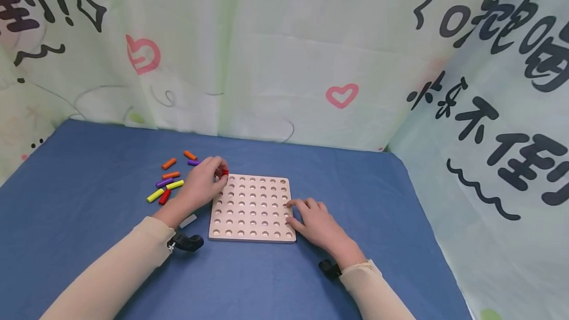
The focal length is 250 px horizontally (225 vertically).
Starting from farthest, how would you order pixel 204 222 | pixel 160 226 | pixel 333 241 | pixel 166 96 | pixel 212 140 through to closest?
pixel 212 140
pixel 166 96
pixel 204 222
pixel 333 241
pixel 160 226

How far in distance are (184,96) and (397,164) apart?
2.174 feet

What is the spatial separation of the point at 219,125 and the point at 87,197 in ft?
1.225

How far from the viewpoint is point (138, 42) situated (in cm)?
55.0

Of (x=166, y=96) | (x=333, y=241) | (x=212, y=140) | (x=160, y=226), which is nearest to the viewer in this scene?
(x=160, y=226)

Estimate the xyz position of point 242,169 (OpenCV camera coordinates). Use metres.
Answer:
(-0.115, 0.029, 0.676)

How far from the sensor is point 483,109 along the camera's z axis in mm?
578

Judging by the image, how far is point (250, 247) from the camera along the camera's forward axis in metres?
0.535

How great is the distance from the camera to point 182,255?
0.482 m

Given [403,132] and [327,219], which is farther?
[403,132]

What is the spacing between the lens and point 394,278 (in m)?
0.564

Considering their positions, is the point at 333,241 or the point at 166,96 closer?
the point at 333,241

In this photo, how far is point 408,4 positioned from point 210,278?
72.6 centimetres

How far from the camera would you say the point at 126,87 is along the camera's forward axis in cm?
57.6

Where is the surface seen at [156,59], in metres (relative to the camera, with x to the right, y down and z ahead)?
(-0.308, -0.269, 0.583)

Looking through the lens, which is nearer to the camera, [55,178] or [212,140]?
[55,178]

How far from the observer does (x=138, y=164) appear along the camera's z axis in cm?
60.5

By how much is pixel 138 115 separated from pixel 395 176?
2.482 feet

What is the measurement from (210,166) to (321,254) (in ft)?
1.039

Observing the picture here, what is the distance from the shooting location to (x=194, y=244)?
449 millimetres

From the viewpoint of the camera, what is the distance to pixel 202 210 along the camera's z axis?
22.02 inches

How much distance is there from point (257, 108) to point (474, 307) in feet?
2.212

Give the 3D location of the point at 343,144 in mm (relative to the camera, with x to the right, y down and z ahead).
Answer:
(178, -52, 812)
